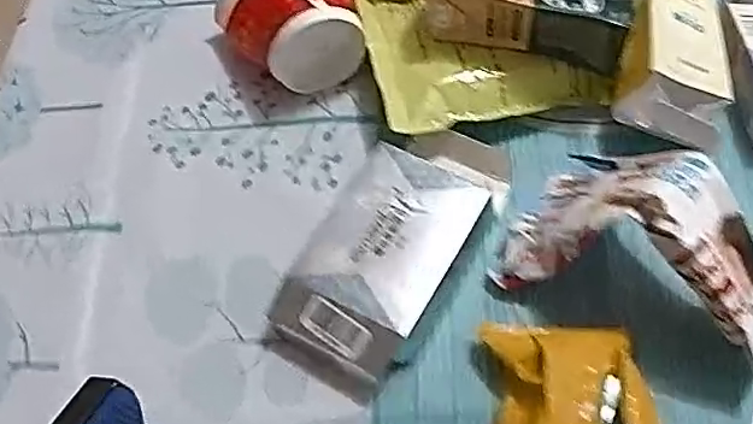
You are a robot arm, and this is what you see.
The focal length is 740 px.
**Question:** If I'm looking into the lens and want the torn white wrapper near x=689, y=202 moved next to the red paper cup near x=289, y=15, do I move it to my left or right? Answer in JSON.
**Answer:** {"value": "right"}

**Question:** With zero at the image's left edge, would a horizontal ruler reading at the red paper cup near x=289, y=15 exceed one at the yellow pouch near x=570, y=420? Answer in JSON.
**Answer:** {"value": "no"}

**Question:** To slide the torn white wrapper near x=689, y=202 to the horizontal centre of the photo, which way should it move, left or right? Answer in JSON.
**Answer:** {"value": "left"}

